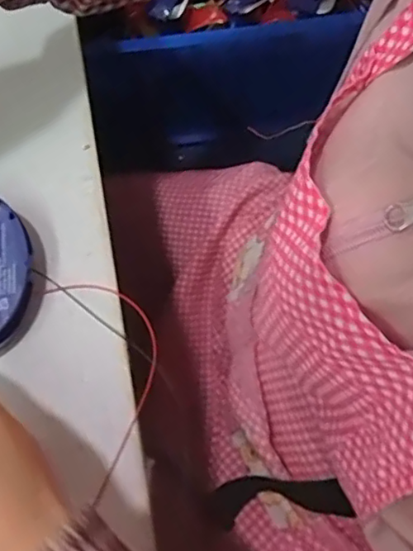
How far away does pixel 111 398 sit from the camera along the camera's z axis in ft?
1.137

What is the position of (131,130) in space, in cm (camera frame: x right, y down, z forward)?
(-9.3, -18.1, 71.1)

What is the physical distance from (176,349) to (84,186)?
0.720 feet

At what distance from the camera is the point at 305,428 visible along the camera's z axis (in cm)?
39.9

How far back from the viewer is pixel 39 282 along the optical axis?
35.9 cm

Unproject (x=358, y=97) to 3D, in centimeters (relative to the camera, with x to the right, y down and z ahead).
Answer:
(6.7, -8.1, 26.9)

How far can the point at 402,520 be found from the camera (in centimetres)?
27.8

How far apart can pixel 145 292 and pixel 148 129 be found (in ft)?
0.831

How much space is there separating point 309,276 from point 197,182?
36.7 cm

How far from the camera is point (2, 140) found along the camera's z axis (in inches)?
15.63

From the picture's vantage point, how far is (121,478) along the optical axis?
333mm

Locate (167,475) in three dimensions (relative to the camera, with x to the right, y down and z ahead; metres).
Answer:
(-0.036, 0.160, 0.525)

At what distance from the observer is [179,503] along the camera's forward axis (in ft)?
1.698

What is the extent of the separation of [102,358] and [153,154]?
48.2cm

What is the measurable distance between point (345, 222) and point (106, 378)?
17.4cm

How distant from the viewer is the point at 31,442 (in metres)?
0.252

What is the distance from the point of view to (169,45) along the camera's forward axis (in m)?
0.608

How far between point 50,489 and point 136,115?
52.5 centimetres
